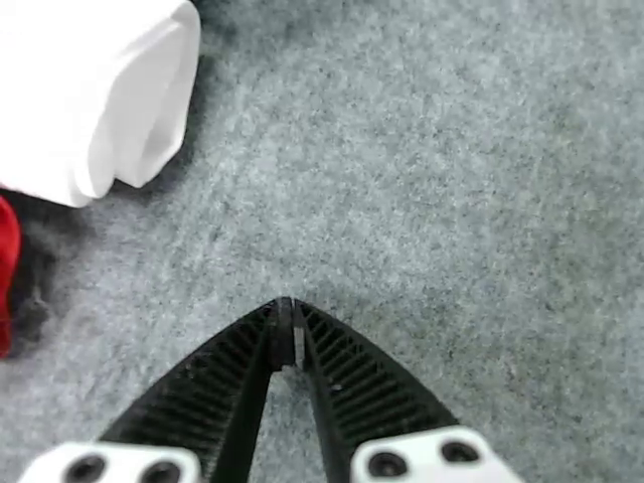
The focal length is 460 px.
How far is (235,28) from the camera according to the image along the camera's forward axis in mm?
143

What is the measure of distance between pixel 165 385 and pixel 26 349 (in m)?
0.070

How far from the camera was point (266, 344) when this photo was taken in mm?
113

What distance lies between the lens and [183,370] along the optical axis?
97 millimetres

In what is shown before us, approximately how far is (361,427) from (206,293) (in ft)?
0.223

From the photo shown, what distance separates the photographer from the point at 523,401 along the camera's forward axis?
12.9 cm

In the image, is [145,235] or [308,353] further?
[145,235]

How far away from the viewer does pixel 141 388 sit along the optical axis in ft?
0.440

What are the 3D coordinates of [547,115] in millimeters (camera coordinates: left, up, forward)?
(-70, 35, 136)

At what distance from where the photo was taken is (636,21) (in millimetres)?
139

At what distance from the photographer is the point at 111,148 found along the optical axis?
117mm

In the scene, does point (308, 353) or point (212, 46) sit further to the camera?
point (212, 46)

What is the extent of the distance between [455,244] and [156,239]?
0.088 metres

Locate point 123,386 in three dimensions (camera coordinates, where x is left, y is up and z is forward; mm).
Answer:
(54, -44, 134)

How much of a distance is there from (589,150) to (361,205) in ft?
0.223

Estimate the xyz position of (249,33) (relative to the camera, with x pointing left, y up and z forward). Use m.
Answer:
(0.019, 0.062, 0.142)

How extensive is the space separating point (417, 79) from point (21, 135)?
10.7 centimetres

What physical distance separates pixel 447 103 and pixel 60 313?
0.430ft

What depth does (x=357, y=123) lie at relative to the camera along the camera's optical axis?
5.43 inches

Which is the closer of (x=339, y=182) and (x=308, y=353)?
(x=308, y=353)

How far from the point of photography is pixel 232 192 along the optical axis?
0.138m
